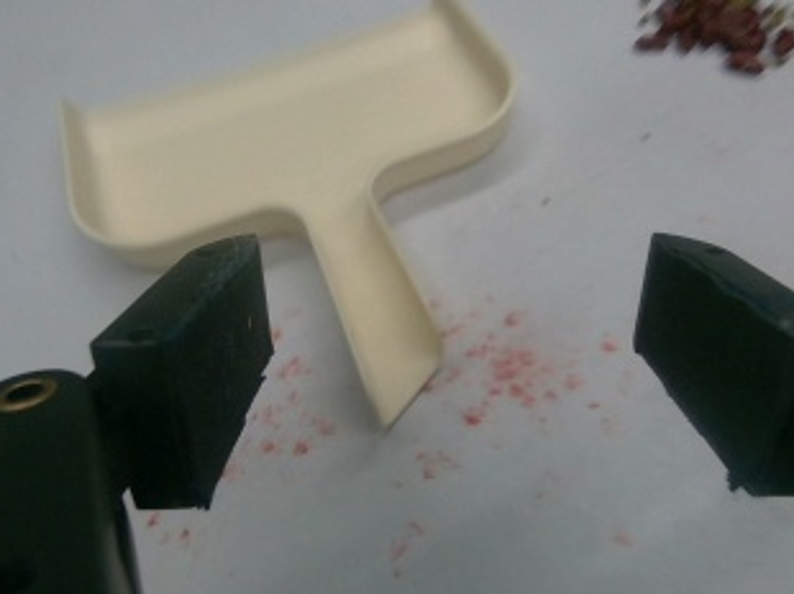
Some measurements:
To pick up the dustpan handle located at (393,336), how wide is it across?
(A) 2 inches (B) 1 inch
(B)
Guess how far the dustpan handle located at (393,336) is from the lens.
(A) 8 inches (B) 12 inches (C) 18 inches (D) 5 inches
(A)
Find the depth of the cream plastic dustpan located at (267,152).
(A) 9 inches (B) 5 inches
(A)
